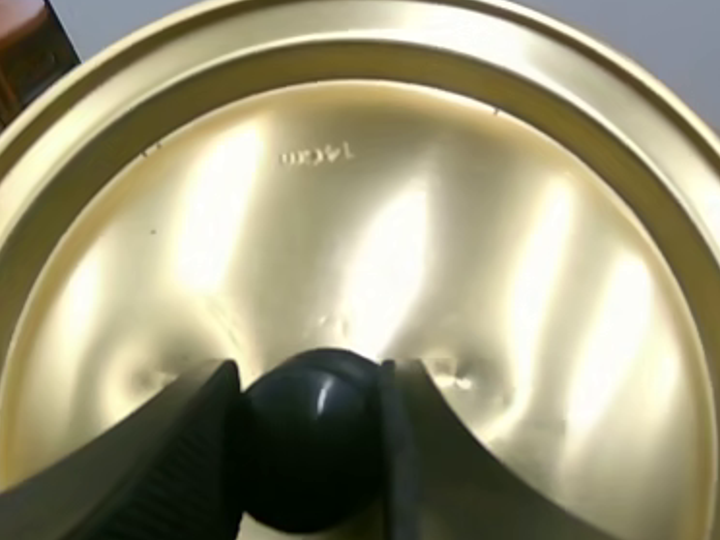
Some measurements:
Tell me the distance between the lid seen at x=399, y=167 and the black knob seen at x=312, y=442. Answer in centimeters. Just the number.
6.1
Is pixel x=277, y=186 further away from the camera than the black knob seen at x=312, y=442?
Yes.
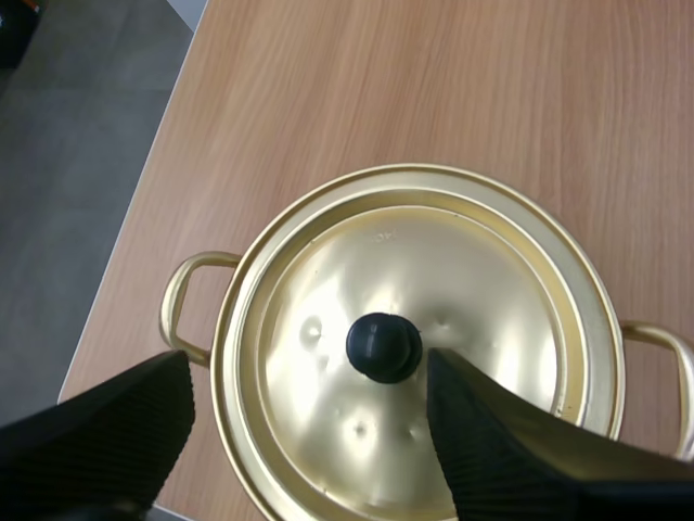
Tell me the distance between the black knob seen at x=383, y=348 and pixel x=232, y=130. Answer in centimeters. Just the number.
24.7
Is the black knob seen at x=383, y=348 further away from the camera than pixel x=110, y=210?
No.
